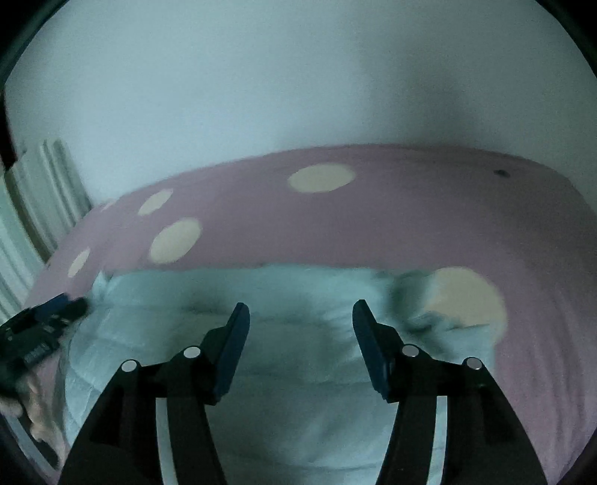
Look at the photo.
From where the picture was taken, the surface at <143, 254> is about 0.326 m away.
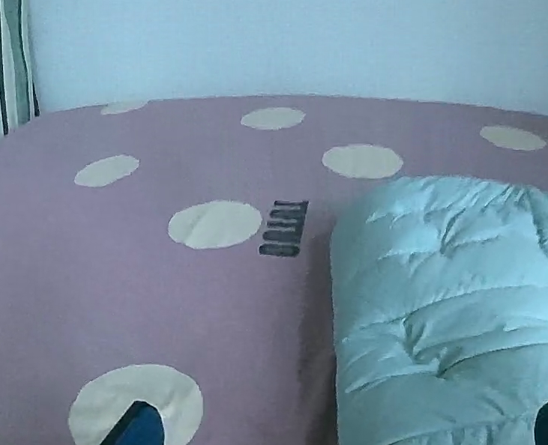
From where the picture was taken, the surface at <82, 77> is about 0.964 m away.
